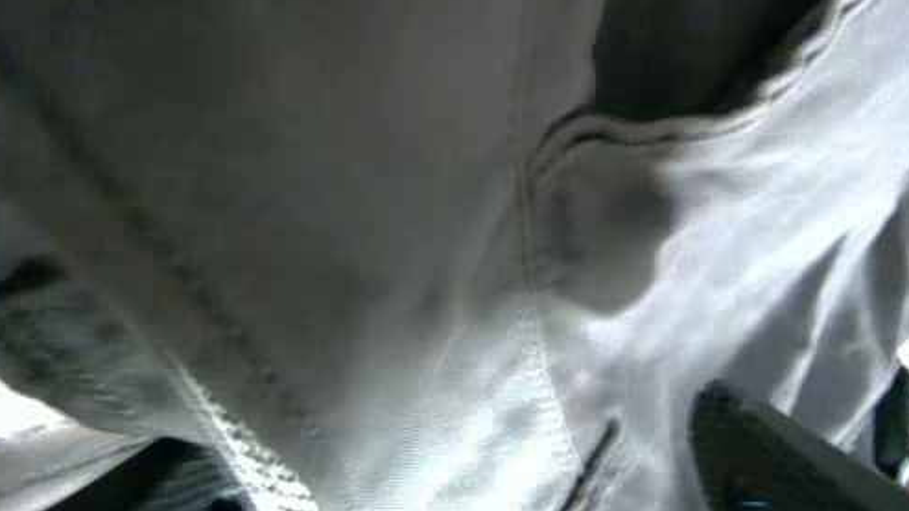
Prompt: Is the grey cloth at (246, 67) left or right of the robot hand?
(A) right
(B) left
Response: (B) left

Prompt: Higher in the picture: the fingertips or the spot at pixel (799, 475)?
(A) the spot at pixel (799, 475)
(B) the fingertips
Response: (B) the fingertips

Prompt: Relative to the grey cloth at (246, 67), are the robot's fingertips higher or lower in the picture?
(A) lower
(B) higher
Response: (A) lower

